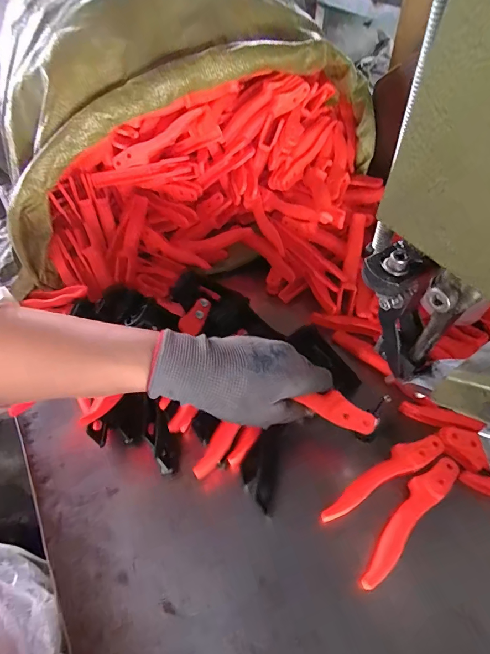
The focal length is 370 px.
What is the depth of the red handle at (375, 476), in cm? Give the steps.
Edges: (320, 516), (442, 442)
True size ≈ 12.9 cm
Apparent size = √((442 - 320)² + (516 - 442)²) = 143 px
Distance = focal length × true size / apparent size = 370 × 12.9 / 143 = 33.4 cm
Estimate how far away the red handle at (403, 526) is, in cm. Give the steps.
Edges: (451, 458), (359, 584)
True size ≈ 13.3 cm
Apparent size = √((451 - 359)² + (584 - 458)²) = 156 px
Distance = focal length × true size / apparent size = 370 × 13.3 / 156 = 31.5 cm
